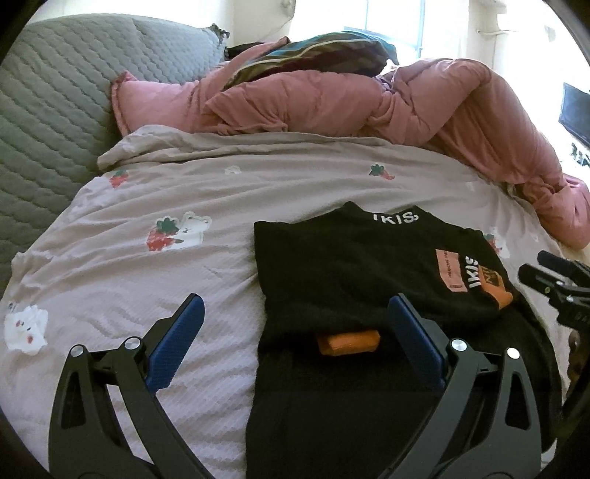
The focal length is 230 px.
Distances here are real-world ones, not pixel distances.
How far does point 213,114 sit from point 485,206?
704mm

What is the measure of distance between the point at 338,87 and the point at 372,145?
0.176 meters

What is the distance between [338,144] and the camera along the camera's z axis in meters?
0.514

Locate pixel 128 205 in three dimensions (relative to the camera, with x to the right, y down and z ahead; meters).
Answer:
(-0.282, -0.050, 0.310)

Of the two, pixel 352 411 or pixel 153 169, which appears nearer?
pixel 352 411

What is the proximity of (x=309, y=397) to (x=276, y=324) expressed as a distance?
71 mm

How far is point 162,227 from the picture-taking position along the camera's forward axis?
0.292 metres

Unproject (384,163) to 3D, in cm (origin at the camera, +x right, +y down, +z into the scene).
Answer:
(21.0, -16.8, 48.5)

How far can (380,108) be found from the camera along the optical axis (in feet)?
1.631

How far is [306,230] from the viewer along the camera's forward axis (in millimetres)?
303

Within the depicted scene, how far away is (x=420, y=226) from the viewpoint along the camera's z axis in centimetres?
32.8

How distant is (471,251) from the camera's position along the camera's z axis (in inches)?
11.29

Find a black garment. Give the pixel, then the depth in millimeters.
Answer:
(342, 265), 249 millimeters

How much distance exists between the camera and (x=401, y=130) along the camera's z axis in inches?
19.60

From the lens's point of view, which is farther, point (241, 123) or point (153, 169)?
point (241, 123)

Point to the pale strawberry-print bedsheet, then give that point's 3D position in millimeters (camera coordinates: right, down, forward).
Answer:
(155, 279), at (-164, 53, 228)

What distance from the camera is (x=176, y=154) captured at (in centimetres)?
45.0

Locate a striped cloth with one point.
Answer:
(313, 55)

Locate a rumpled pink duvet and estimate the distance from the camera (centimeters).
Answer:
[332,103], 48.2 centimeters

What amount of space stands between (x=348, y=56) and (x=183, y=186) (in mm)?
559

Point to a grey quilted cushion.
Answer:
(48, 110)
